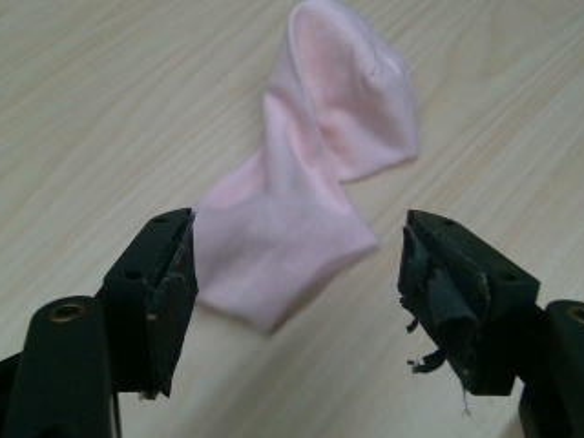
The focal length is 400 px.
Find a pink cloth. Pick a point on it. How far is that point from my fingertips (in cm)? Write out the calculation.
Where the fingertips would meet: pixel (300, 241), depth ≈ 11.2 cm
Pink cloth: pixel (281, 232), depth ≈ 15.3 cm
Forward = object depth - fingertip depth = 15.3 - 11.2 = 4.1 cm
Right of the fingertips ≈ -0.3 cm
Down from the fingertips ≈ -0.1 cm
Distance = sqrt(forward^2 + right^2 + down^2) = sqrt(4.1^2 + (-0.3)^2 + (-0.1)^2) = 4.1 cm
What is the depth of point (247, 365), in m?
0.153
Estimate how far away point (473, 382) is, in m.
0.074
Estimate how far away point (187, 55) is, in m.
0.225
